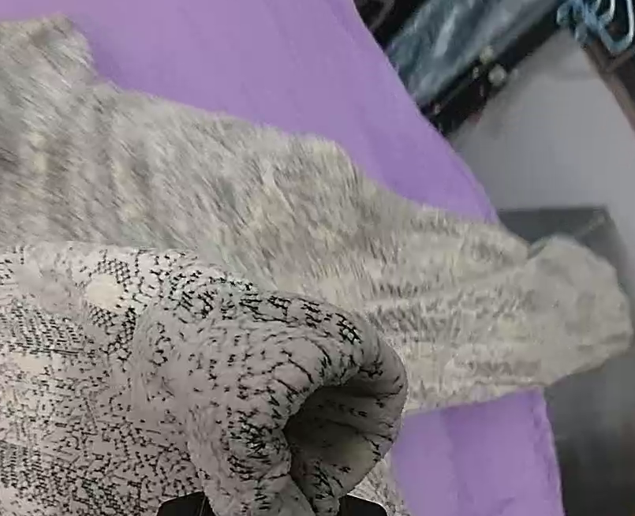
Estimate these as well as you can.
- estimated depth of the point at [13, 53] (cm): 33.4
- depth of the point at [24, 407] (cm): 11.7
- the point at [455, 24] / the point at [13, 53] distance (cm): 78.0
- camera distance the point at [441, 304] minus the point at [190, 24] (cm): -11.3
